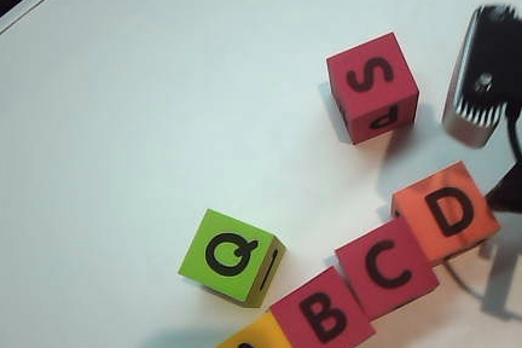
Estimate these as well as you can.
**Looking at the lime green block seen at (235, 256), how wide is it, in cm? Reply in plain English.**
The real-world width of the lime green block seen at (235, 256) is close to 6.1 cm.

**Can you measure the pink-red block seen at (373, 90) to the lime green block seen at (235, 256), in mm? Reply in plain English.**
The direct distance between the pink-red block seen at (373, 90) and the lime green block seen at (235, 256) works out to 148 mm.

